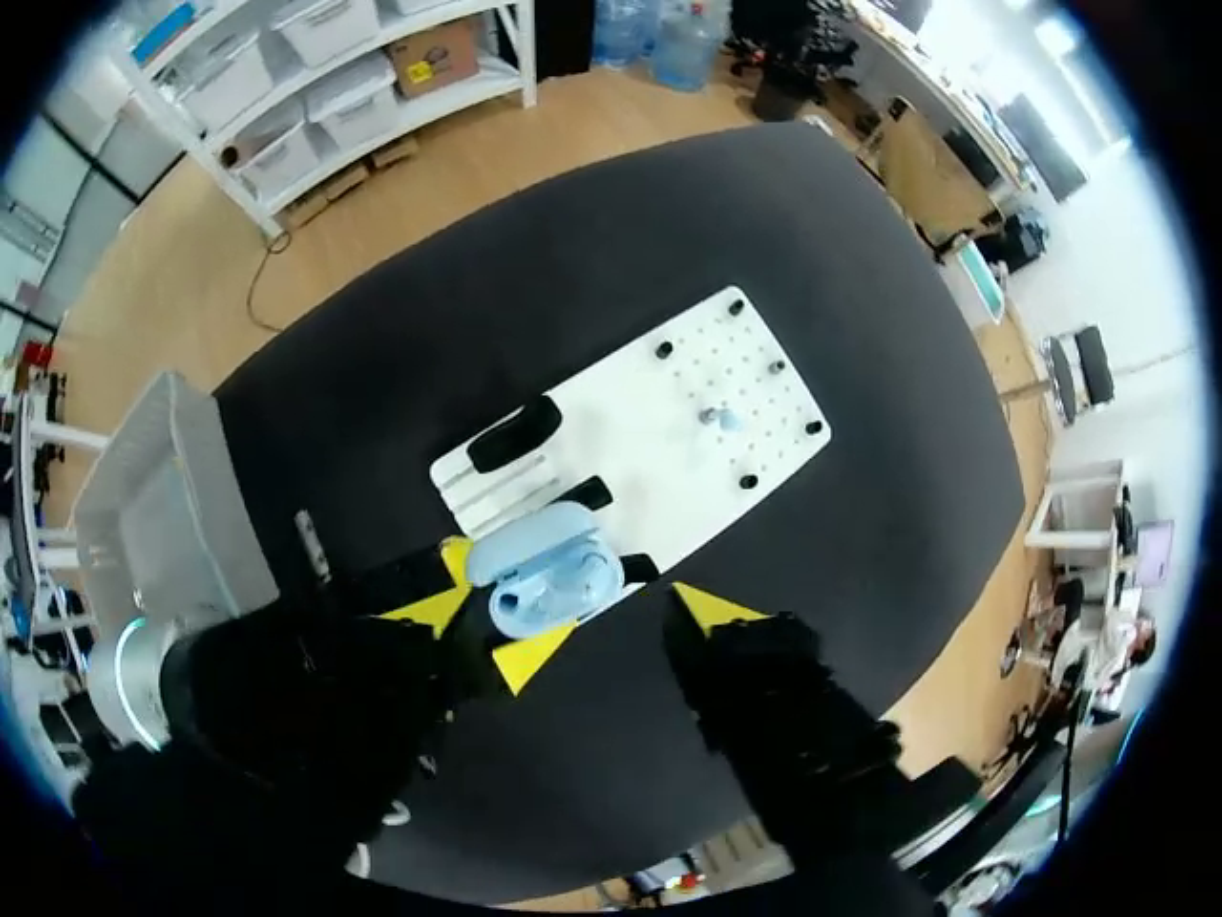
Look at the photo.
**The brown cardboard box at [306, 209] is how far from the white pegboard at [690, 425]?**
1.620 m

